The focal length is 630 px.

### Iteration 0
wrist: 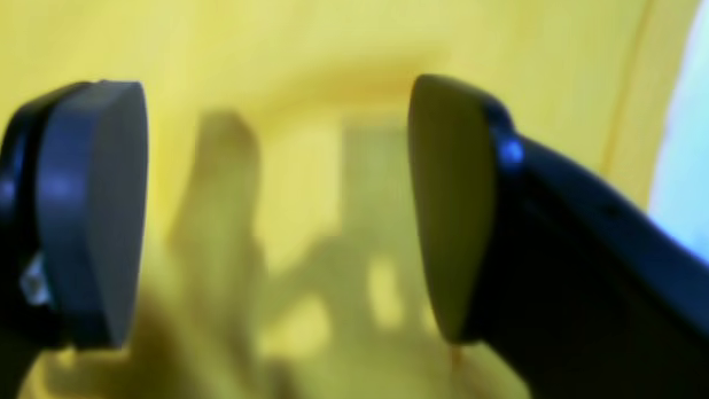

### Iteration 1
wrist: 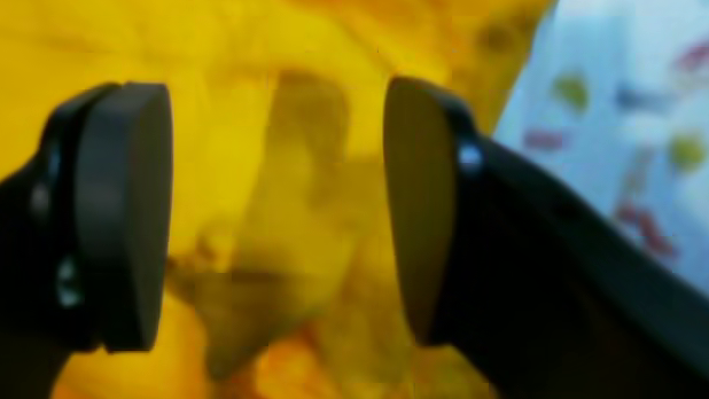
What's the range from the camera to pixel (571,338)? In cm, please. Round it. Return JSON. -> {"result_cm": 7}
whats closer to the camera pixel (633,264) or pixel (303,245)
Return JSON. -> {"result": "pixel (633,264)"}
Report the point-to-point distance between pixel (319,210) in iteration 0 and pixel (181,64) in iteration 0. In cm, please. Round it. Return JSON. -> {"result_cm": 6}
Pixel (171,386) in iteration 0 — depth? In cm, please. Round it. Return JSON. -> {"result_cm": 18}
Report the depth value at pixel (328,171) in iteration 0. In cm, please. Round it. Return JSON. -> {"result_cm": 19}
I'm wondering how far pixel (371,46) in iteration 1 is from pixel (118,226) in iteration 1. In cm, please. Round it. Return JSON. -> {"result_cm": 14}
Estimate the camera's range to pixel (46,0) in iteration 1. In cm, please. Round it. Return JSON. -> {"result_cm": 20}
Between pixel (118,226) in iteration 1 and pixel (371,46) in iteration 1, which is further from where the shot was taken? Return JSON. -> {"result": "pixel (371,46) in iteration 1"}
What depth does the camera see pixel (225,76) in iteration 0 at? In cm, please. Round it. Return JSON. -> {"result_cm": 19}
